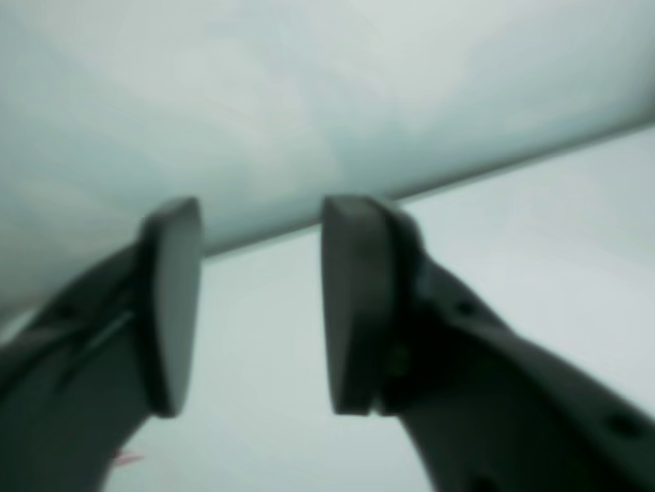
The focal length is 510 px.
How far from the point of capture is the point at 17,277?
61.7 centimetres

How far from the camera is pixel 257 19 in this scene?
46.9 centimetres

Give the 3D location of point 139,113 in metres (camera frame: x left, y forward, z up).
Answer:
(0.192, 0.505, 0.135)

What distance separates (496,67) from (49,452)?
0.583 m

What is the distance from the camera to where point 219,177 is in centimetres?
58.1

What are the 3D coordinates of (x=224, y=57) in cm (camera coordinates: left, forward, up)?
(10.0, 48.6, 18.0)

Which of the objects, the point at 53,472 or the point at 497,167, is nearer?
the point at 53,472

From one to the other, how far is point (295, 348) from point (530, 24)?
403mm

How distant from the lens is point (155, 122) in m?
0.516

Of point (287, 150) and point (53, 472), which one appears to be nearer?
point (53, 472)

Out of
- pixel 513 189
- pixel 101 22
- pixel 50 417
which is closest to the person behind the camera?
pixel 50 417

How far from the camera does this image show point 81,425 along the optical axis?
7.8 cm

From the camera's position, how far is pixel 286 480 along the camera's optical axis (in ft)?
1.466

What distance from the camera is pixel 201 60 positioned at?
48.4 centimetres

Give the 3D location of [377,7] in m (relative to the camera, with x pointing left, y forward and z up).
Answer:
(-0.044, 0.489, 0.222)

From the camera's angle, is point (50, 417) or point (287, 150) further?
point (287, 150)

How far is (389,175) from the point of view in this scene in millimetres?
637

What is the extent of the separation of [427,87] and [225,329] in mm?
339

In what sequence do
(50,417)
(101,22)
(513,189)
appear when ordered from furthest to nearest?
(513,189)
(101,22)
(50,417)

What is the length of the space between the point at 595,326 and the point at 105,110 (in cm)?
50.9

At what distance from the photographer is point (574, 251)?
21.24 inches

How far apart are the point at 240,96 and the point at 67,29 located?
0.168 meters

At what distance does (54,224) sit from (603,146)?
641 millimetres
